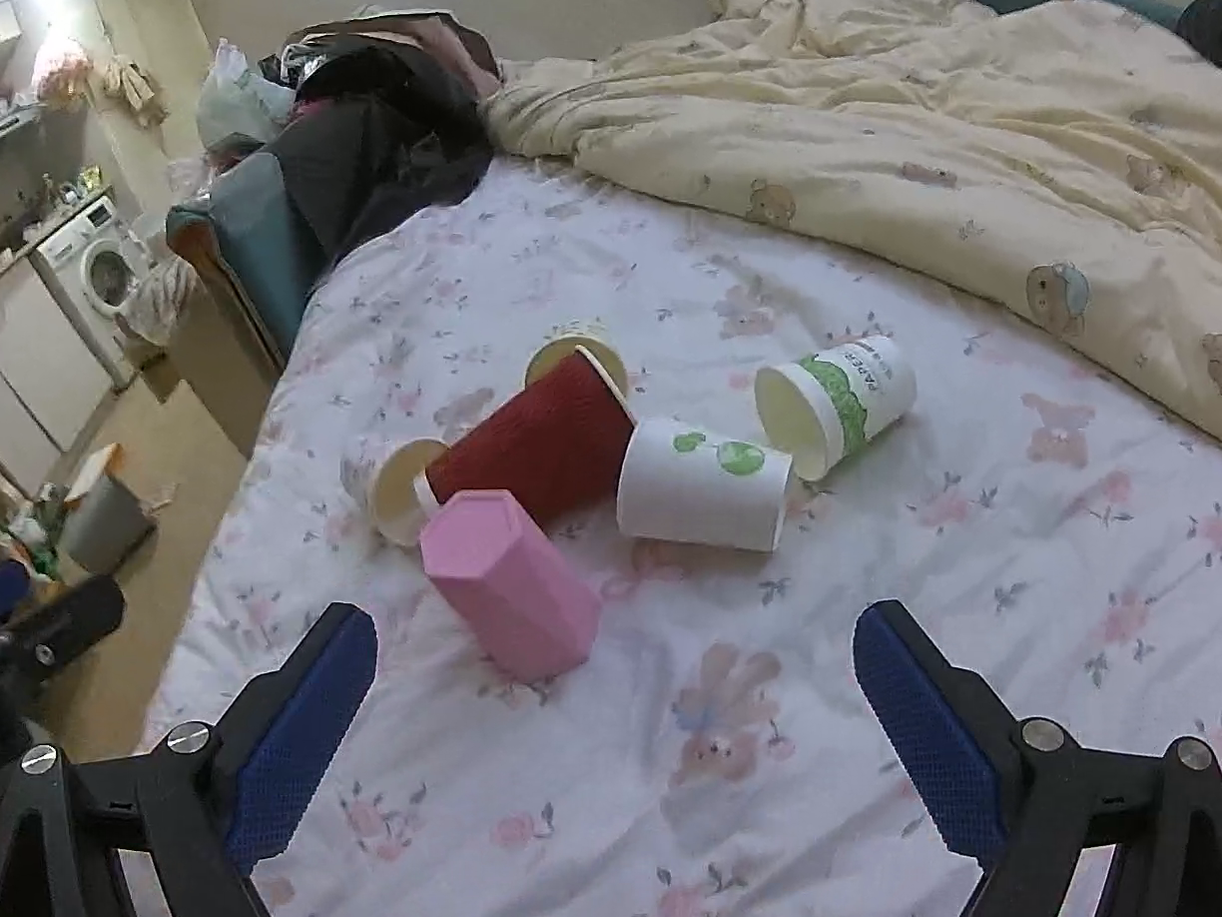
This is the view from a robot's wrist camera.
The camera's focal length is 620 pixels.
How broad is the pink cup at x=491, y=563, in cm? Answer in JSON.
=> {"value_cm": 5.3}
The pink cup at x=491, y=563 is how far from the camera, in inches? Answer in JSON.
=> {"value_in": 9.8}
